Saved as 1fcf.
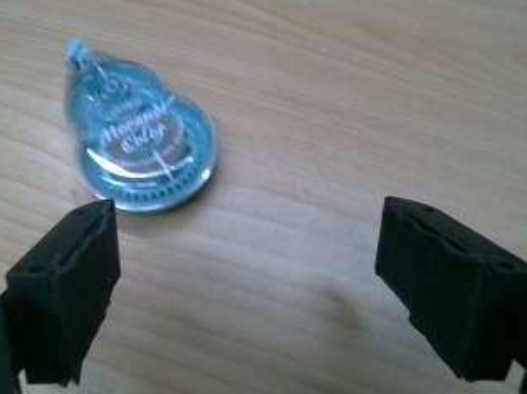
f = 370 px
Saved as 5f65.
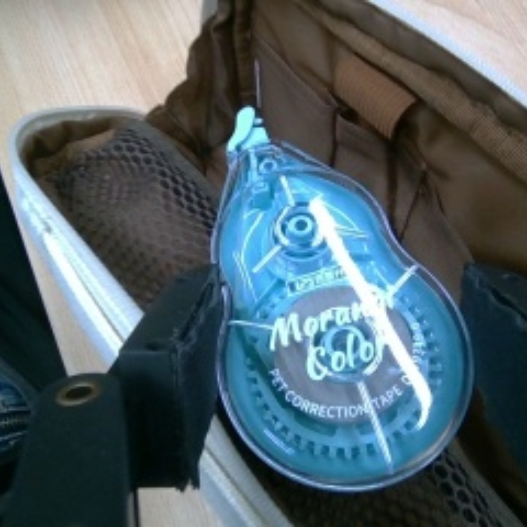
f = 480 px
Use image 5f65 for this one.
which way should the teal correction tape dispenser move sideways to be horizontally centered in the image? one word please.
Left
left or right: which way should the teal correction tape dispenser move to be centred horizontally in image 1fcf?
Right
